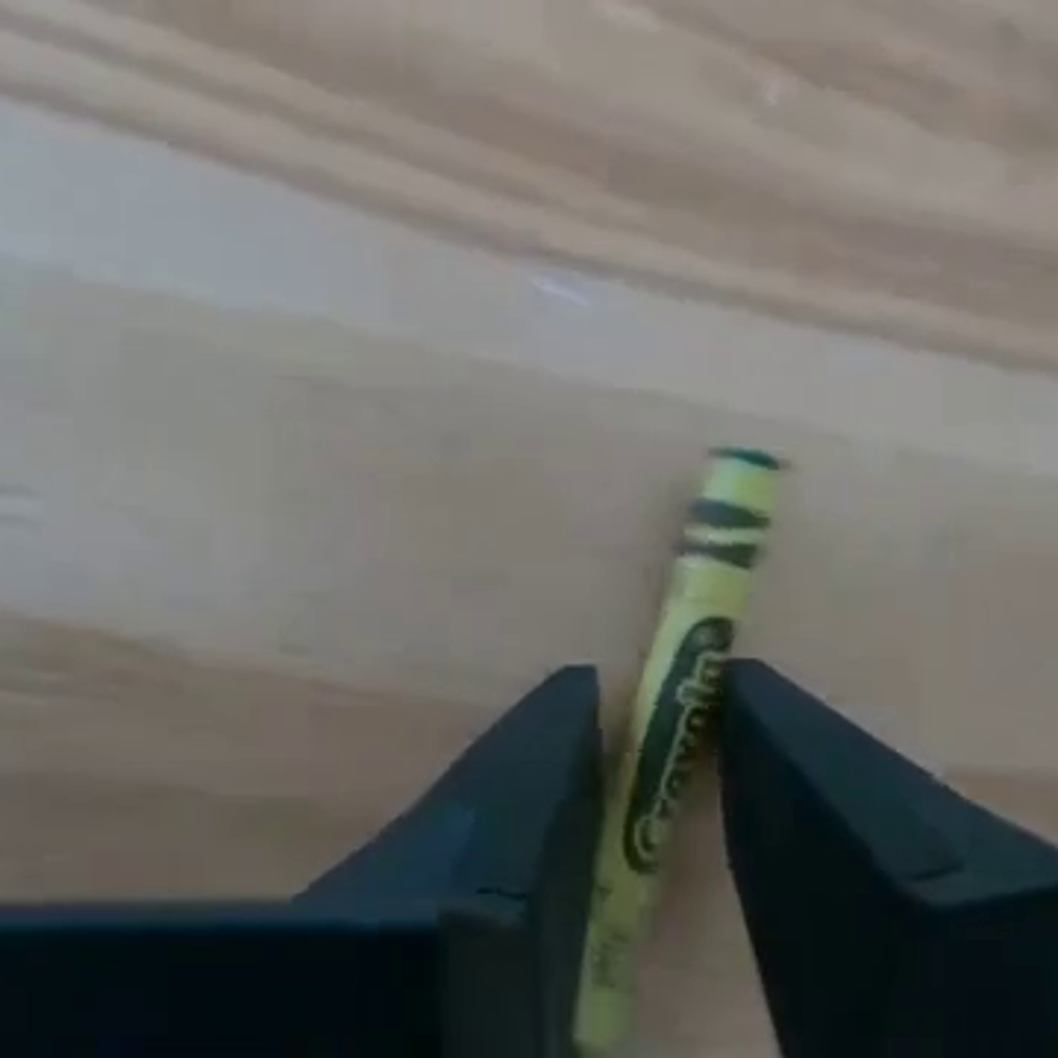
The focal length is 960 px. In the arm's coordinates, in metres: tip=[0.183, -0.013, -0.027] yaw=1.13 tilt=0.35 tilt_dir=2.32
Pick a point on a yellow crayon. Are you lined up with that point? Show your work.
Yellow crayon: pixel (703, 612)
Where the gripper would land: (654, 692)
Offset right in the picture ≈ 0.002 m
Offset up in the picture ≈ 0.011 m
Picture right, in the arm's axes = (cos(yaw), sin(yaw)) = (cos(1.13), sin(1.13)) = (0.427, 0.904)
Picture up, in the arm's axes = (-sin(yaw), cos(yaw)) = (-0.904, 0.427)
Move = offset right × picture right + offset up × picture up = 0.002 × (0.427, 0.904) + 0.011 × (-0.904, 0.427) = (-0.009, 0.007) m
Target = tip + move = (0.183, -0.013) + (-0.009, 0.007) = (0.174, -0.006) m
Distance to move = √((-0.009)² + 0.007²) = 0.011 m
Lined up (within 0.02 m)? 0.011 < 0.02, so yes
